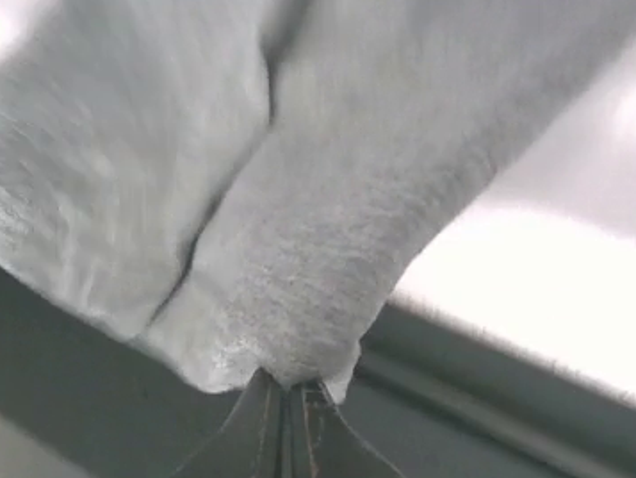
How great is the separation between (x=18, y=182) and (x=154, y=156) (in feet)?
0.157

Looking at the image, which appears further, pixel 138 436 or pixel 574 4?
pixel 138 436

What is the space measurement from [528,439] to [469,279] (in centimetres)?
6.5

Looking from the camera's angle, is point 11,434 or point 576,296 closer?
point 576,296

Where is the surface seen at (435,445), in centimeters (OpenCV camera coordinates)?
(4.6, 8.0, 26.9)

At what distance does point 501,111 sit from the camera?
0.218 m

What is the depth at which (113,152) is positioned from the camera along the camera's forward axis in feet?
0.788

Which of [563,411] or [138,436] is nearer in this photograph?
[563,411]

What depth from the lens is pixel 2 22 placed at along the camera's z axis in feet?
1.042

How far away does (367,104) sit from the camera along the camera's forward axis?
228mm

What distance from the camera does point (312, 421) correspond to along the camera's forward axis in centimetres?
10.6

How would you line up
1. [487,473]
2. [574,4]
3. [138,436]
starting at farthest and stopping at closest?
[138,436]
[487,473]
[574,4]

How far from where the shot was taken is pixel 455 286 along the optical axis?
0.254m

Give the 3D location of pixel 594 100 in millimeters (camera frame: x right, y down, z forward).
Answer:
(86, -43, 224)

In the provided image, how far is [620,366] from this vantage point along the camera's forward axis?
0.764 ft

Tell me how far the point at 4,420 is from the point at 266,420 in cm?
31.9

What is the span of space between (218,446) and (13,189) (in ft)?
0.489

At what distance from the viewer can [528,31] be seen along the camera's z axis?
0.705 ft

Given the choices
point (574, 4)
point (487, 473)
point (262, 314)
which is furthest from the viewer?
point (487, 473)

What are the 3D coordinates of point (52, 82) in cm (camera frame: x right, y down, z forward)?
(-9.1, -5.3, 23.9)

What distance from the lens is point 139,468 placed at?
0.335 m

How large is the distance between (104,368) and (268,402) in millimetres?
240

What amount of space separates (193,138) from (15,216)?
0.067m
